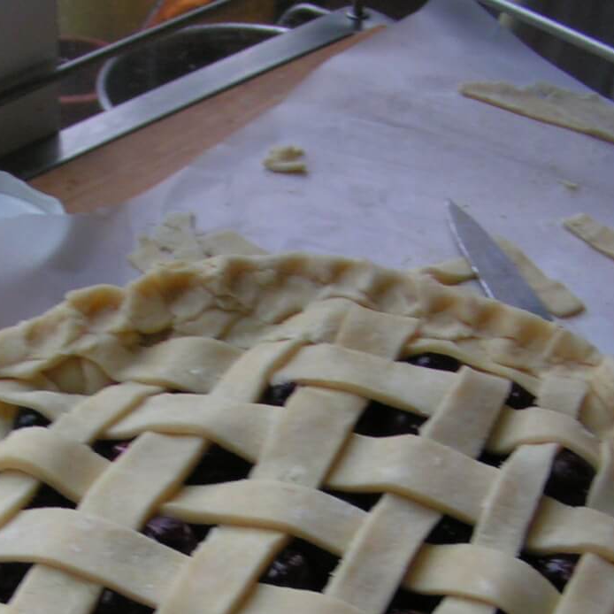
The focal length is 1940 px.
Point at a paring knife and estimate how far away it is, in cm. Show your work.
Location: (493, 265)
Endpoints: (449, 202), (546, 320)
Apparent size = √((546 - 449)² + (320 - 202)²) = 153 px
Physical size ≈ 5.7 cm
Distance from the camera = focal length × physical size / apparent size = 1940 × 5.7 / 153 = 72.3 cm
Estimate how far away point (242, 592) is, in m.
0.552
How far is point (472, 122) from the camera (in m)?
0.814
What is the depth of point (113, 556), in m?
0.559
